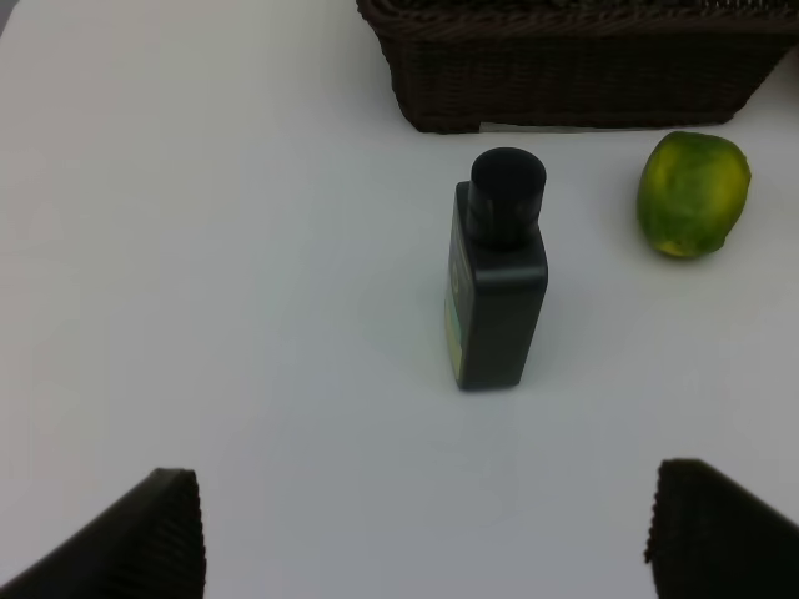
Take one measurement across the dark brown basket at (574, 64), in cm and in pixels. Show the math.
Physical size ≈ 24.4 cm
Edge pixels: (388, 66), (774, 66)
Size in the image = 774 − 388 = 386 px
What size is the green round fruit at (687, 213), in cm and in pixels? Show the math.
Physical size ≈ 7.6 cm
Edge pixels: (677, 257), (706, 135)
Size in the image = √((706 − 677)² + (257 − 135)²) = 125 px
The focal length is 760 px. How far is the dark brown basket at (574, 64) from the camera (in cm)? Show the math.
Distance = focal length × physical size ÷ size in the image = 760 × 24.4 ÷ 386 = 48.0 cm
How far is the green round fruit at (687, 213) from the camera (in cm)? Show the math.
Distance = focal length × physical size ÷ size in the image = 760 × 7.6 ÷ 125 = 46.2 cm
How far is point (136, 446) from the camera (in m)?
0.391
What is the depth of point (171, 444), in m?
0.392
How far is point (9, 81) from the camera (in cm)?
55.8
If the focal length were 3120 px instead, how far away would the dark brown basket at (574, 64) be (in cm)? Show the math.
Distance = focal length × physical size ÷ size in the image = 3120 × 24.4 ÷ 386 = 197.2 cm
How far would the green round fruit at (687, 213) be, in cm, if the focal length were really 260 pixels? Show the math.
Distance = focal length × physical size ÷ size in the image = 260 × 7.6 ÷ 125 = 15.8 cm
